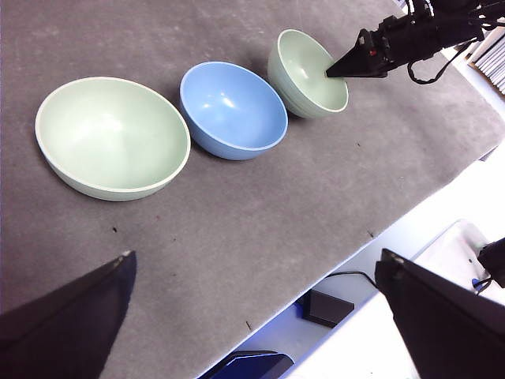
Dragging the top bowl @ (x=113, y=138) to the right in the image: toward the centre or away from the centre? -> toward the centre
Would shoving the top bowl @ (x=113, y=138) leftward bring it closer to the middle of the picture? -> no
